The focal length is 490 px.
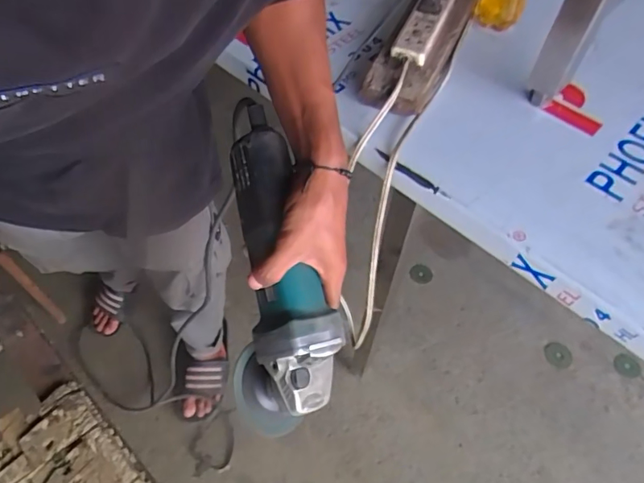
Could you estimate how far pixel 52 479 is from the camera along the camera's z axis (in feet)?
1.40

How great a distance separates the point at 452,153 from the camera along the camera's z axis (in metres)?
0.71

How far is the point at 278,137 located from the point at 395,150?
0.16 m

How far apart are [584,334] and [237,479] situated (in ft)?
3.23

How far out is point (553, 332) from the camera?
54.45 inches

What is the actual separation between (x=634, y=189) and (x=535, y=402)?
2.909ft

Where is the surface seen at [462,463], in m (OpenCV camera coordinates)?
(0.328, 0.521, 1.179)

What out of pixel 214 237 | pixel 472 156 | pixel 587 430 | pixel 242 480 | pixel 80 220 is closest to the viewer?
pixel 80 220

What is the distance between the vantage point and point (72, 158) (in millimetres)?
472

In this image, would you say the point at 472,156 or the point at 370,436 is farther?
the point at 370,436

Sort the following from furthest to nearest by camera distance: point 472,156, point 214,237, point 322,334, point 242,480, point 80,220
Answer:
point 242,480, point 214,237, point 472,156, point 80,220, point 322,334

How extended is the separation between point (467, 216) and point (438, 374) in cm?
84.2

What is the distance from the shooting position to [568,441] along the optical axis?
4.106ft

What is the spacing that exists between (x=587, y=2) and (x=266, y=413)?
0.53 meters

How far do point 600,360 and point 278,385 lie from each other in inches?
47.22

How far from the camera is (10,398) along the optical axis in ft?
4.06

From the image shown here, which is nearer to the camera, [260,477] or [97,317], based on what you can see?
[260,477]

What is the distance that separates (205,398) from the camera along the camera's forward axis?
47.22 inches

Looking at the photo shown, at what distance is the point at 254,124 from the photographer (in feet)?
1.59

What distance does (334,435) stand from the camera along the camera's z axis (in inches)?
47.68

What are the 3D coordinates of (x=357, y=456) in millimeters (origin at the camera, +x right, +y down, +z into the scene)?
(83, 515, 1191)

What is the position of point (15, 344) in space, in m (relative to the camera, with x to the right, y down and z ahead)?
(-0.314, 0.105, 0.489)

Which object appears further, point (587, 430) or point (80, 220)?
point (587, 430)
